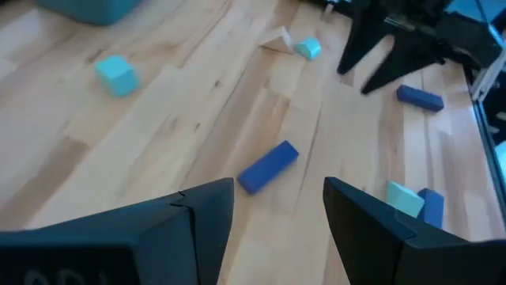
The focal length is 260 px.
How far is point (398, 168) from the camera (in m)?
0.342
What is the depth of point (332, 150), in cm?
33.2
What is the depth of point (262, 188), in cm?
28.2
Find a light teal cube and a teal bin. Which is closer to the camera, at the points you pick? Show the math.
Light teal cube: pixel (115, 70), depth ≈ 28.6 cm
Teal bin: pixel (96, 12), depth ≈ 33.3 cm
Depths: 28.6 < 33.3
Answer: light teal cube
